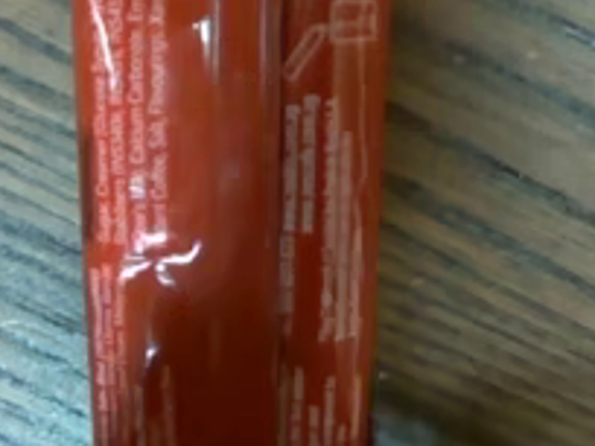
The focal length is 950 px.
**Question:** Estimate depth: the surface at (x=1, y=97). Reply in plain English.
**Answer:** The estimated depth of the surface at (x=1, y=97) from the camera is 3.8 in.

**Question:** Estimate depth: the surface at (x=45, y=83). Reply in plain English.
**Answer:** The estimated depth of the surface at (x=45, y=83) from the camera is 3.8 in.

**Question:** Estimate depth: the surface at (x=336, y=345). Reply in plain English.
**Answer:** The estimated depth of the surface at (x=336, y=345) from the camera is 3.5 in.

**Question:** Estimate depth: the surface at (x=62, y=135). Reply in plain English.
**Answer:** The estimated depth of the surface at (x=62, y=135) from the camera is 3.8 in.

**Question:** Estimate depth: the surface at (x=366, y=141). Reply in plain English.
**Answer:** The estimated depth of the surface at (x=366, y=141) from the camera is 3.4 in.

**Question:** Estimate depth: the surface at (x=115, y=170). Reply in plain English.
**Answer:** The estimated depth of the surface at (x=115, y=170) from the camera is 3.3 in.

